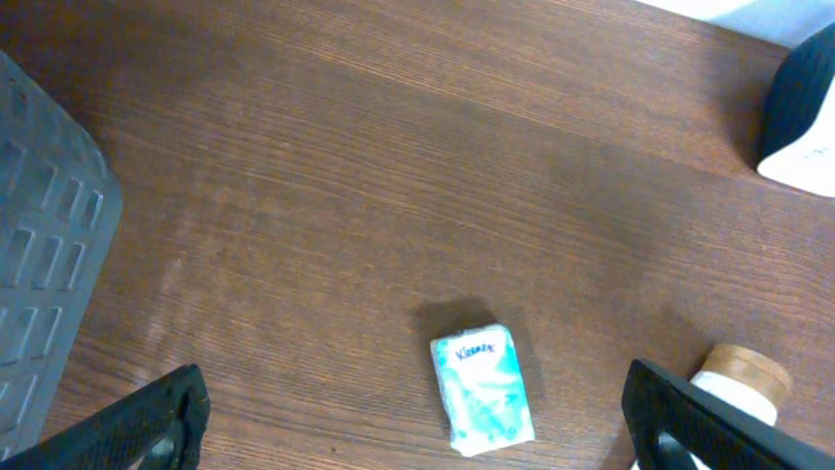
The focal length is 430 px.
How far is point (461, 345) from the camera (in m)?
0.281
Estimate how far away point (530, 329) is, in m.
0.316
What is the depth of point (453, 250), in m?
0.321
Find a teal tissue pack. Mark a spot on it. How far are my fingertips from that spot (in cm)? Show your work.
Where the fingertips would meet: pixel (415, 386), depth: about 9.5 cm
Teal tissue pack: pixel (474, 354), depth: about 27.9 cm
Ahead = object depth - fingertip depth = 27.9 - 9.5 = 18.4 cm
Right of the fingertips: about 3.7 cm
Down from the fingertips: about 4.4 cm
Distance = sqrt(ahead^2 + right^2 + down^2) = sqrt(18.4^2 + 3.7^2 + 4.4^2) = 19.3 cm
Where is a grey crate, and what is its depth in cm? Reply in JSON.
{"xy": [59, 187], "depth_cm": 21.3}
